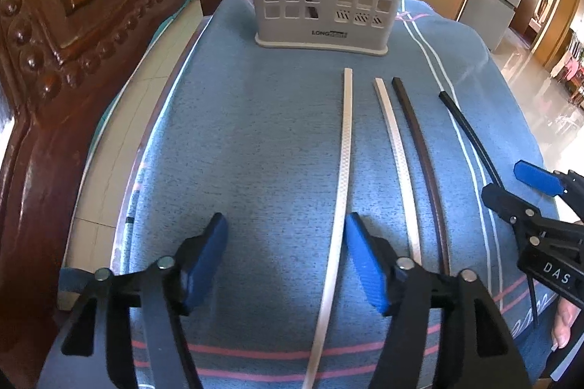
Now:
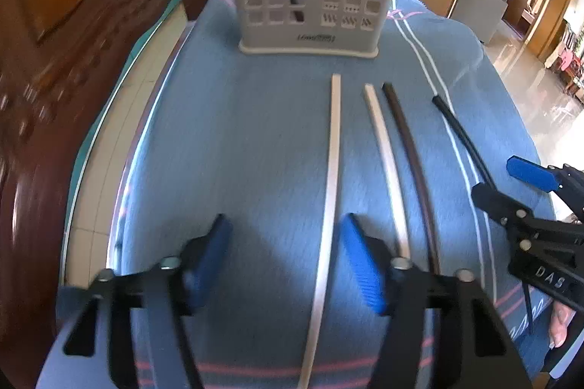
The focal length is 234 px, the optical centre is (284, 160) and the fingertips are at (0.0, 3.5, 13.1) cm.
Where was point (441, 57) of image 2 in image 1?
[447, 56]
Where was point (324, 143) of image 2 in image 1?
[337, 130]
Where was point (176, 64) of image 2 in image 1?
[193, 54]
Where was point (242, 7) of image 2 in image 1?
[259, 2]
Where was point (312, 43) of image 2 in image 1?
[326, 38]
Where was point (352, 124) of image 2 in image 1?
[363, 114]
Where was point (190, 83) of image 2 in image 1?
[207, 71]
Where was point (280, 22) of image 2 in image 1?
[295, 18]
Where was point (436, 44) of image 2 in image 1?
[443, 44]
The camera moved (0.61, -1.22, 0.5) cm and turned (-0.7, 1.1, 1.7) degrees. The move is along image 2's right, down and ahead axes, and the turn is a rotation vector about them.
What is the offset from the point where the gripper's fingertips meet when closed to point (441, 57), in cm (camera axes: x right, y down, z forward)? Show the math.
In image 1: (447, 56)
Lens distortion: too large to triangulate
Depth ≈ 19.7 cm
Right of the camera ≈ 17.4 cm
Down from the camera ≈ -11.4 cm
From the fingertips = (right, down, depth) - fingertips = (17.4, -11.4, 19.7) - (0.0, 3.5, 13.1) = (17.4, -14.9, 6.6) cm
Between the fingers? no
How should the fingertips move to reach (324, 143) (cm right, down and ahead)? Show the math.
In image 1: (337, 130)
Lens distortion: small
Corrected for the turn = (337, 130) rotated by (0.7, -1.1, -1.7) degrees = (331, 126)
Shift in y = 126 - 143 = -17 px
Pixels from centre = 126 - 160 = -34 px
Depth = (focal length × move down - pixels from centre × move ahead) / shift = (234 × (-1.22) - (-34) × 0.5) / (-17) = (-285.48 - (-17)) / (-17) = -268.48 / (-17) = 15.8 cm
Right of the camera = (x - centre x) × depth / focal length = (324 - 284) × 15.8 / 234 = 2.7 cm
Down from the camera = (y - centre y) × depth / focal length = (143 - 160) × 15.8 / 234 = -1.1 cm
From the fingertips = (right, down, depth) - fingertips = (2.7, -1.1, 15.8) - (0.0, 3.5, 13.1) = (2.7, -4.6, 2.7) cm
Between the fingers? no
